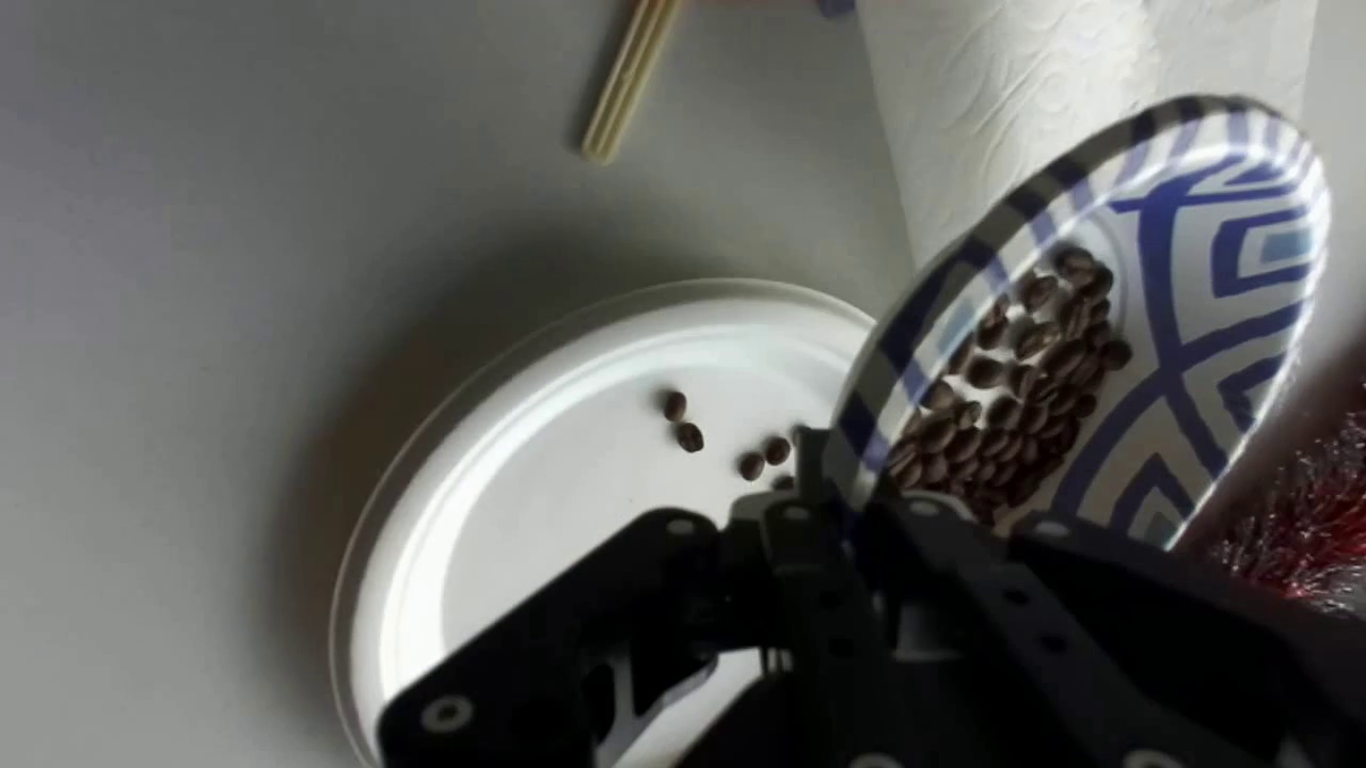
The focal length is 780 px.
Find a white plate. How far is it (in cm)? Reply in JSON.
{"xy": [542, 457], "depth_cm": 23.8}
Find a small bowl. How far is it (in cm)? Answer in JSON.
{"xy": [1188, 193], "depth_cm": 15.3}
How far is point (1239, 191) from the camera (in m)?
0.148
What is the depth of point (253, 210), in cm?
18.5
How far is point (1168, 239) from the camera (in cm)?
16.5
